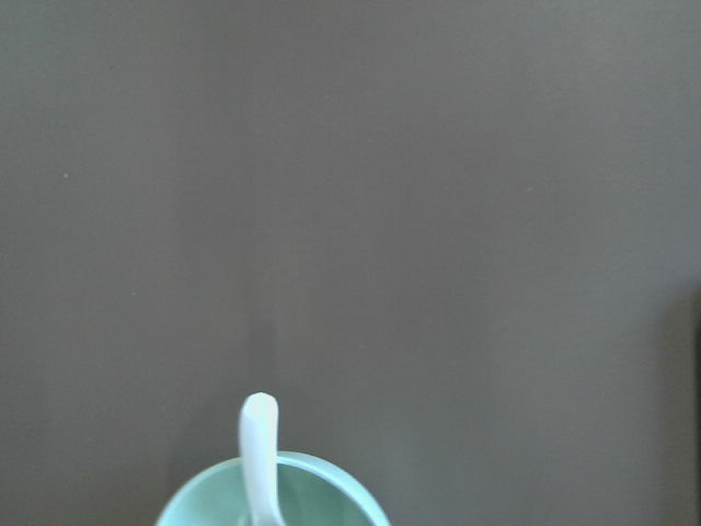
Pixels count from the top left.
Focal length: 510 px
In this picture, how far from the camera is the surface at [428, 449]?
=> 27.9 cm from the camera.
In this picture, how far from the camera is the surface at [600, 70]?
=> 26.7 cm from the camera.
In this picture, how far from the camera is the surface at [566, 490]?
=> 26.3 cm from the camera.
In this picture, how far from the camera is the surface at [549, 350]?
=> 26.8 cm from the camera.
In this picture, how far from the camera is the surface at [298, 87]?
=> 30.4 cm from the camera.
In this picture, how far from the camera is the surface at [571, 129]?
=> 26.9 cm from the camera.
